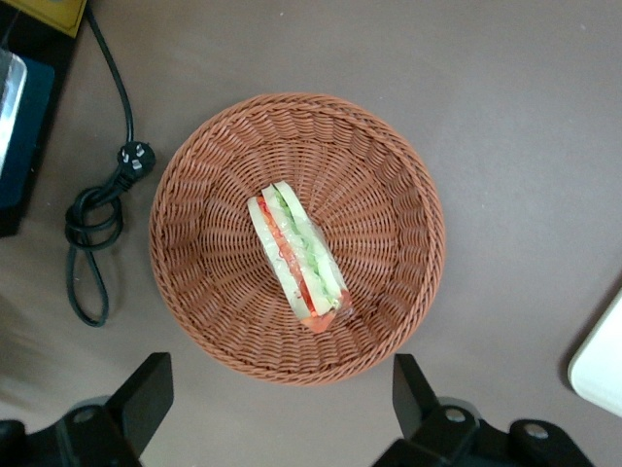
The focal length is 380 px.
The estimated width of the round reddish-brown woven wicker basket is 11.3 inches.
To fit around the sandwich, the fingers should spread 2.0 inches.
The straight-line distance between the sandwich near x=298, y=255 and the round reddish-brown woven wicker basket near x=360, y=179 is 4.6 inches.
